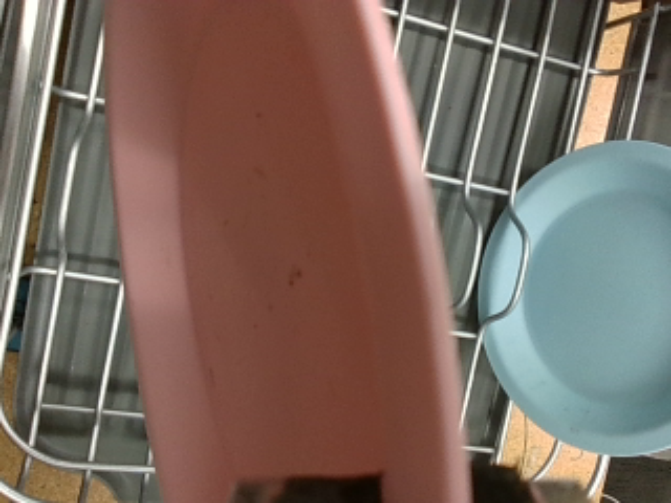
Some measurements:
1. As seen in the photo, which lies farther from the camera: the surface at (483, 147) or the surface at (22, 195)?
The surface at (483, 147)
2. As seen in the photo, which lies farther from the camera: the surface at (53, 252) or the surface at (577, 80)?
The surface at (577, 80)
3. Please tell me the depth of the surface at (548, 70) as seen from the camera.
398 millimeters
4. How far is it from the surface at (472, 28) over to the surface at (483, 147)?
71 millimeters
